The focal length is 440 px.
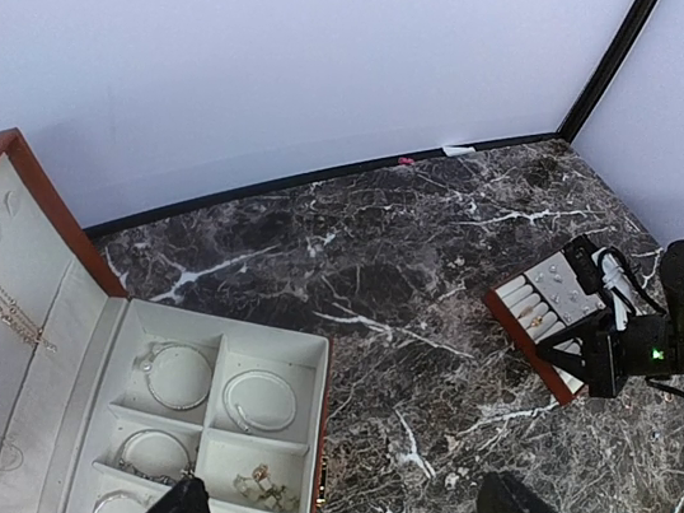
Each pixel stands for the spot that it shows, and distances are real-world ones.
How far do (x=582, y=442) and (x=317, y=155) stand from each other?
46.8 centimetres

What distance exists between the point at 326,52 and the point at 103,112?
236mm

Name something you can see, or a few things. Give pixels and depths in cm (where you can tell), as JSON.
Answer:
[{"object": "open red-brown box", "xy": [317, 382], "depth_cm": 33.1}, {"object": "chain", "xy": [3, 307]}]

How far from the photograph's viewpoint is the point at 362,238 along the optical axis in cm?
49.9

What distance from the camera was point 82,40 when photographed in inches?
11.41

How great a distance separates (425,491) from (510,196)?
0.44m

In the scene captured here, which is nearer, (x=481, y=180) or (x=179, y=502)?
(x=179, y=502)

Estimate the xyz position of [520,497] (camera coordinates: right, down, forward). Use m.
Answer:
(0.036, 0.048, 0.074)

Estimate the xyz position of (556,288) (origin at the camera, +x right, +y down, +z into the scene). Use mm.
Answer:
(261, 37, 487)

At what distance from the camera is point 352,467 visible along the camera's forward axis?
33.9 cm

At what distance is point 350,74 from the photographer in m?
0.47

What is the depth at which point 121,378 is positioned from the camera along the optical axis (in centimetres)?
31.7

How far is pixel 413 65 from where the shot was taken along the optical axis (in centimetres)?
50.8

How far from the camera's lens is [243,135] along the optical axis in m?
0.47

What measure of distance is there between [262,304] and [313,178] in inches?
7.72

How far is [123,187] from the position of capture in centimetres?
43.1

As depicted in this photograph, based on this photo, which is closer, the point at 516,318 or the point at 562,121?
the point at 516,318

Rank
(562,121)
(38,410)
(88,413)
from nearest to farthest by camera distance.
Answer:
1. (38,410)
2. (88,413)
3. (562,121)
